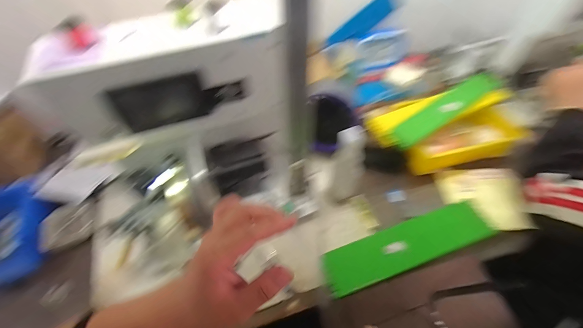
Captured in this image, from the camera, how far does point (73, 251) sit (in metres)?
0.56

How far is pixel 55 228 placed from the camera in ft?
1.86

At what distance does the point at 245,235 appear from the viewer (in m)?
0.26

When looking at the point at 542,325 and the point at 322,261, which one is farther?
the point at 542,325

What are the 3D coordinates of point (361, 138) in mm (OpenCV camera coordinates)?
(118, -43, 472)

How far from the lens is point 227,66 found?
41.4 cm

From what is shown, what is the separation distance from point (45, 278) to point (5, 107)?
357mm

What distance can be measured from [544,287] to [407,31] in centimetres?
75.8

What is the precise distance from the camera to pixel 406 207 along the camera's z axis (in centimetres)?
61.1

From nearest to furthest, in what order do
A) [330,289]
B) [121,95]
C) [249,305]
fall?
[249,305], [121,95], [330,289]

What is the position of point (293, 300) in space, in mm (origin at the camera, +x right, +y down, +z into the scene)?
(3, 241, 493)

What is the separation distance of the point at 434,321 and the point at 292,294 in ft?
2.59

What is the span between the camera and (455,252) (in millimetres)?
533

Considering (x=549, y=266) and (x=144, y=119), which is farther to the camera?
(x=549, y=266)

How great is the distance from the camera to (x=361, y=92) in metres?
0.77

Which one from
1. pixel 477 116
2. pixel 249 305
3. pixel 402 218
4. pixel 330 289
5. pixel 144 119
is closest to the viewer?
pixel 249 305

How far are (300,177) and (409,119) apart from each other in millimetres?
276

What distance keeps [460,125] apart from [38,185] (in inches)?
37.34

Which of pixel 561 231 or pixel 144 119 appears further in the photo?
pixel 561 231

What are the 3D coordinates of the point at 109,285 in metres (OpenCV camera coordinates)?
(-0.325, 0.217, 0.500)

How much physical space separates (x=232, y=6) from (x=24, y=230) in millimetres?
585

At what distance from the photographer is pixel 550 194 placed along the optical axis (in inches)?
19.64

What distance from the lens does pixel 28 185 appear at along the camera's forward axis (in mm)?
569
